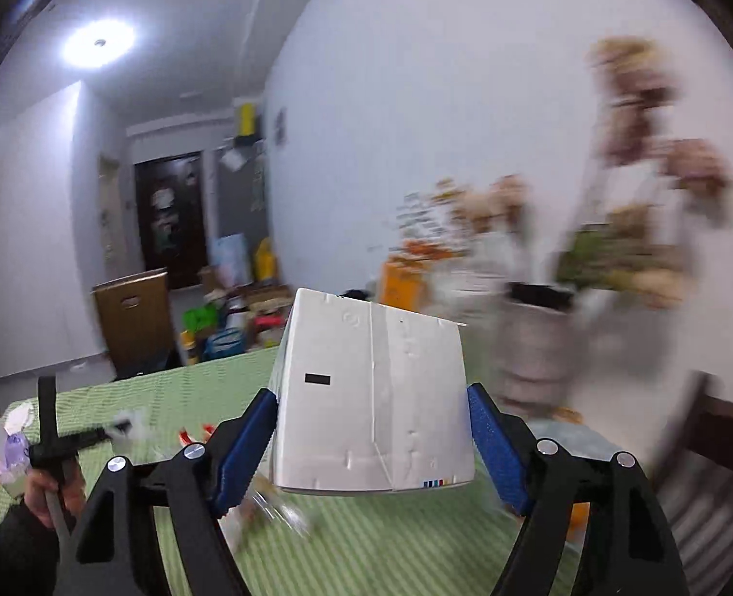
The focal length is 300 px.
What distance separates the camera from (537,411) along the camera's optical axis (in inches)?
15.29

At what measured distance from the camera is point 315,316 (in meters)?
0.113

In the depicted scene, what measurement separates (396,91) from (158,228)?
14.306 ft

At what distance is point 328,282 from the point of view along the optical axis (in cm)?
152.9

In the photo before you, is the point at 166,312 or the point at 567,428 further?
the point at 166,312

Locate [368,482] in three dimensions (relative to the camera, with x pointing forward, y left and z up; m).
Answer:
(0.080, -0.001, -0.058)

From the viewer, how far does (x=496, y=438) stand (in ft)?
0.253

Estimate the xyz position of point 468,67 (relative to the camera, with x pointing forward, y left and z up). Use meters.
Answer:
(0.493, -0.226, 0.525)

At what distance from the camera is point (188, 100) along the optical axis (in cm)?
274.9

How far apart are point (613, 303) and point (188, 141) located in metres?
5.040

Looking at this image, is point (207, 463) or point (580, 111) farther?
point (580, 111)

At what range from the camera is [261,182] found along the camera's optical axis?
272.9cm

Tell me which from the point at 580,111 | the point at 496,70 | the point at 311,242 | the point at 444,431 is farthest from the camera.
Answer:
the point at 311,242

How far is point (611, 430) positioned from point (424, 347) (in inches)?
19.85

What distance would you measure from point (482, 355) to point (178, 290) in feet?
15.529

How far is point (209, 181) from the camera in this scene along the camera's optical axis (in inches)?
152.32

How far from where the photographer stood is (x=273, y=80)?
212.1 centimetres

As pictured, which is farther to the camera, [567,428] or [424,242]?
[424,242]

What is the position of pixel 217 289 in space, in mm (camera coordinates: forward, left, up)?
(3423, 1881, 118)

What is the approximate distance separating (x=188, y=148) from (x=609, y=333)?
16.492ft

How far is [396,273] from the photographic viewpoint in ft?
2.276

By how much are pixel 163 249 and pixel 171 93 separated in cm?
231.8

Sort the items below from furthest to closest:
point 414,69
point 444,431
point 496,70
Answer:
point 414,69, point 496,70, point 444,431
